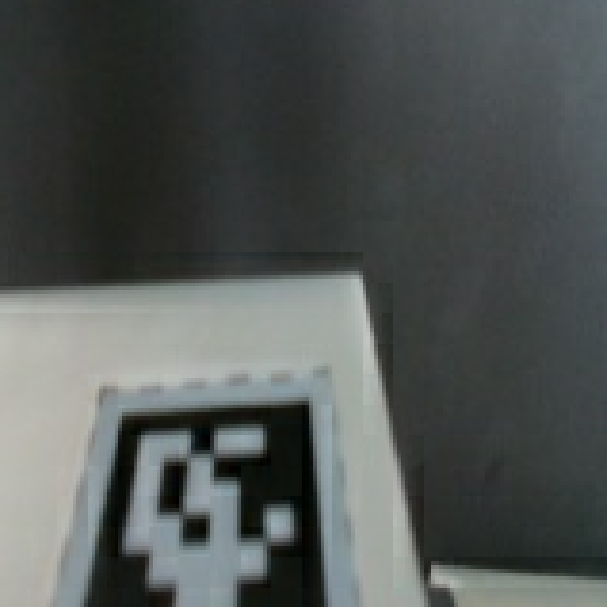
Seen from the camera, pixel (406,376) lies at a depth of 151 millimeters.
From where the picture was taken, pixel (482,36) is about 130 millimeters away.
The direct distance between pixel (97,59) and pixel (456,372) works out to 94 millimeters.
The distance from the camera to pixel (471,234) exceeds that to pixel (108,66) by 22 millimeters.
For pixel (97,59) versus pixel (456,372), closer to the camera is pixel (97,59).
